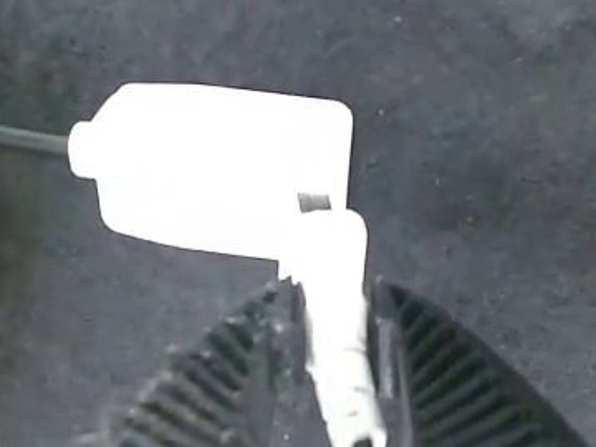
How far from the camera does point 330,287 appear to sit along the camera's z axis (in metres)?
0.131

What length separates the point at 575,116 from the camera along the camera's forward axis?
0.146 metres

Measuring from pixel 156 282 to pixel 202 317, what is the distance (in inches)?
0.56

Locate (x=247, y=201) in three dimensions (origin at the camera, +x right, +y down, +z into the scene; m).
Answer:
(-0.010, -0.004, 0.145)

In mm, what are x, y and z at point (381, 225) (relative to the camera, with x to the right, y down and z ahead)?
(19, 1, 167)

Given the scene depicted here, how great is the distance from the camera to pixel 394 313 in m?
0.123

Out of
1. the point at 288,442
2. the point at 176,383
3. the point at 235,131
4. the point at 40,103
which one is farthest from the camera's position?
the point at 288,442

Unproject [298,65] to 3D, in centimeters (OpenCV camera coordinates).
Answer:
(0.0, -3.2, 15.0)

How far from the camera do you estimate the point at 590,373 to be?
0.587 feet

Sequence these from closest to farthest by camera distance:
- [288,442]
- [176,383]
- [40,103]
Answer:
[176,383], [40,103], [288,442]

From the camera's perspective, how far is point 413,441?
9.5cm

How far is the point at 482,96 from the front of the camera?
0.483 ft

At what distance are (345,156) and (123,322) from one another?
0.081 metres

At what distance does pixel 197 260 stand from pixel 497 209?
7.0cm

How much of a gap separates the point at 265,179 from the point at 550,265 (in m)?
0.070

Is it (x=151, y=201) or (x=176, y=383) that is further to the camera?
(x=151, y=201)

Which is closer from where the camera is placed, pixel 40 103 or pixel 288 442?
pixel 40 103

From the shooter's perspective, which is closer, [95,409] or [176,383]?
[176,383]

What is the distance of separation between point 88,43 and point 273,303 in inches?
2.68

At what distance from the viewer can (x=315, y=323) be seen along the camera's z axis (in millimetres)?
129

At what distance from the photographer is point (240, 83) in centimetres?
15.4

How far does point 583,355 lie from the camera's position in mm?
177
